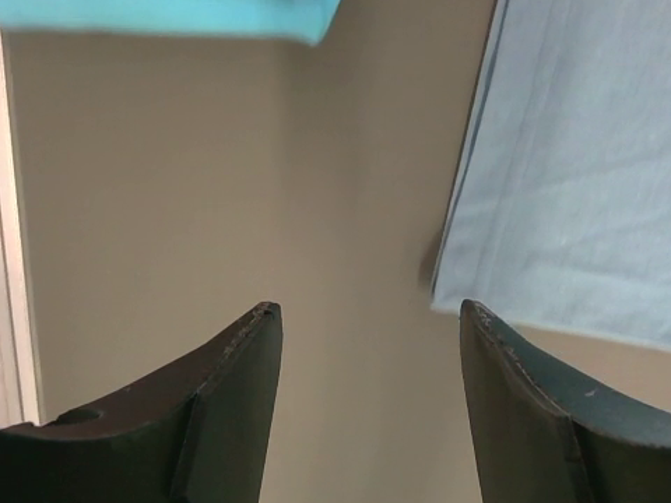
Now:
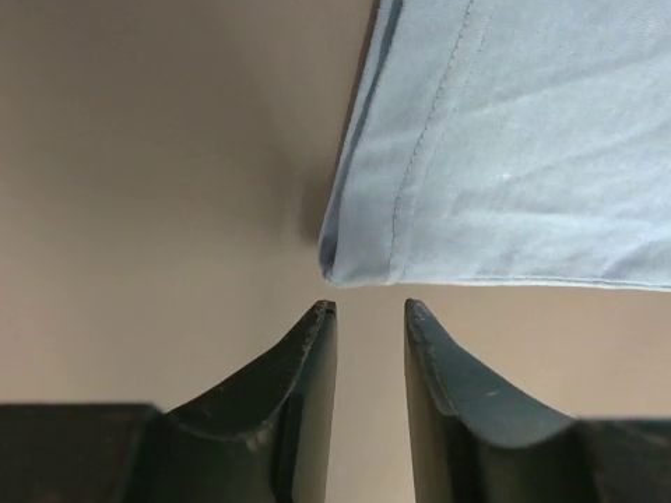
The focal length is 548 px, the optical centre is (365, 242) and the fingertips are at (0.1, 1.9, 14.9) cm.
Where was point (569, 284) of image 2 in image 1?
[629, 341]
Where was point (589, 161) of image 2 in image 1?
[628, 233]
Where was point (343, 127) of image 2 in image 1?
[447, 199]
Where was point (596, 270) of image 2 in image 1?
[654, 331]
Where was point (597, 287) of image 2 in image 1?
[657, 348]
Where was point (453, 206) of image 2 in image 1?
[525, 260]
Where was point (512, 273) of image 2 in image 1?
[576, 322]
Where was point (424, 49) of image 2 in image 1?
[495, 148]
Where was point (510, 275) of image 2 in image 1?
[575, 325]
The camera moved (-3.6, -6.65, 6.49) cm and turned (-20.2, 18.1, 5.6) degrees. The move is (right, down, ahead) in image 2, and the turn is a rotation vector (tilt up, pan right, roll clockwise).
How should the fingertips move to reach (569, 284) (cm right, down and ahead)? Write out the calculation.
In image 1: (629, 341)
Lens distortion: small
Corrected for the turn = (629, 341) rotated by (20.2, -18.1, -5.6) degrees = (436, 128)
Shift in y = 128 − 284 = -156 px
Pixels from centre = 128 − 242 = -114 px
Depth = (focal length × move down − pixels from centre × move ahead) ÷ shift = (548 × (-6.65) − (-114) × 6.49) ÷ (-156) = (-3644.2 − (-739.86)) ÷ (-156) = -2904.34 ÷ (-156) = 18.6 cm
Right of the camera = (x − centre x) × depth ÷ focal length = (569 − 365) × 18.6 ÷ 548 = 6.9 cm
Down from the camera = (y − centre y) × depth ÷ focal length = (284 − 242) × 18.6 ÷ 548 = 1.4 cm
Offset = (right, down, depth) − fingertips = (6.9, 1.4, 18.6) − (0.1, 1.9, 14.9) = (6.8, -0.5, 3.7) cm
Between the fingers? no
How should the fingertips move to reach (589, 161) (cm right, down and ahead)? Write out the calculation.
In image 1: (628, 233)
Lens distortion: small
Corrected for the turn = (628, 233) rotated by (20.2, -18.1, -5.6) degrees = (436, 22)
Shift in x = 436 − 589 = -153 px
Pixels from centre = 436 − 365 = 71 px
Depth = (focal length × move right − pixels from centre × move ahead) ÷ shift = (548 × (-3.6) − 71 × 6.49) ÷ (-153) = (-1972.8 − 460.79) ÷ (-153) = -2433.59 ÷ (-153) = 15.9 cm
Right of the camera = (x − centre x) × depth ÷ focal length = (589 − 365) × 15.9 ÷ 548 = 6.5 cm
Down from the camera = (y − centre y) × depth ÷ focal length = (161 − 242) × 15.9 ÷ 548 = -2.4 cm
Offset = (right, down, depth) − fingertips = (6.5, -2.4, 15.9) − (0.1, 1.9, 14.9) = (6.4, -4.3, 1.0) cm
Between the fingers? no
